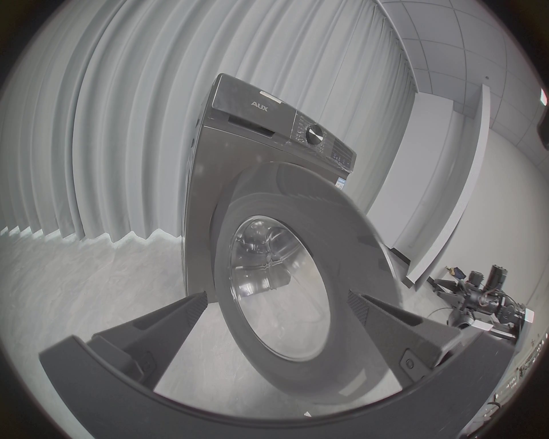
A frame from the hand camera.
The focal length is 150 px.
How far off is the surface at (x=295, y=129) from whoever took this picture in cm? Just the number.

36.4

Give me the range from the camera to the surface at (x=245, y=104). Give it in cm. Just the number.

27.5

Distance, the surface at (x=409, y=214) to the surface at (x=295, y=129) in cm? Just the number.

262.2

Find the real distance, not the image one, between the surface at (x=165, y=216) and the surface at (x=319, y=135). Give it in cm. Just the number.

93.4

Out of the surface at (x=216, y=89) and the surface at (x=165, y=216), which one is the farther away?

surface at (x=165, y=216)

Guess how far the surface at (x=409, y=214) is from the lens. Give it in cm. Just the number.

187.4

